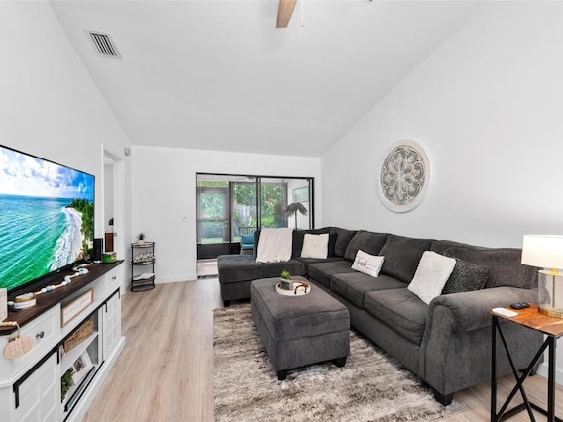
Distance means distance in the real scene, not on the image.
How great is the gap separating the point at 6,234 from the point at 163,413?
53.1 inches

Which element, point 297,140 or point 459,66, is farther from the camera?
point 297,140

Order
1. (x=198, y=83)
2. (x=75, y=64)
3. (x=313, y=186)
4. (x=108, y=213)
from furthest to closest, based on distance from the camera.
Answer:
(x=313, y=186) > (x=108, y=213) > (x=198, y=83) > (x=75, y=64)

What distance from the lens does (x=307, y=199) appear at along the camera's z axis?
5644 millimetres

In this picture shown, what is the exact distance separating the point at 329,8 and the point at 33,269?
2.94 metres

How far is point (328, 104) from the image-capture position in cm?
374

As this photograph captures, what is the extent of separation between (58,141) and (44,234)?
1010mm

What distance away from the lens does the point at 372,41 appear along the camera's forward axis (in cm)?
267

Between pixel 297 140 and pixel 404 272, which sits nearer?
pixel 404 272

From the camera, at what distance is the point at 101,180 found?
309cm

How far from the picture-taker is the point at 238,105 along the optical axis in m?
3.62

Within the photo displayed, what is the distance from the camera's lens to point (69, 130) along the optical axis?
238 centimetres

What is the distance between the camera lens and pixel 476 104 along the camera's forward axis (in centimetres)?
247

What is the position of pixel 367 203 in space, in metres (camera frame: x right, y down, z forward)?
(1.34, -0.12, 4.02)

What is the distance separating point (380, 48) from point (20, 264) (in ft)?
11.4

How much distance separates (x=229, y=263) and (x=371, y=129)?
289 centimetres

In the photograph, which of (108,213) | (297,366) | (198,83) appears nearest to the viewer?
(297,366)

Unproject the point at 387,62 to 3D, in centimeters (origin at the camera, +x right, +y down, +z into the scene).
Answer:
(124, -173, 301)

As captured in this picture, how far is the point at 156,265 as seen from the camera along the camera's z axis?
14.9ft

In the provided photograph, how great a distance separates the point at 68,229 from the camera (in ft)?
6.33

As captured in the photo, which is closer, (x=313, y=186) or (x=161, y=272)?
(x=161, y=272)

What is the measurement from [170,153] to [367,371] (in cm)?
436

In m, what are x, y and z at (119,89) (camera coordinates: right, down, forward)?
(-1.90, -1.42, 3.09)
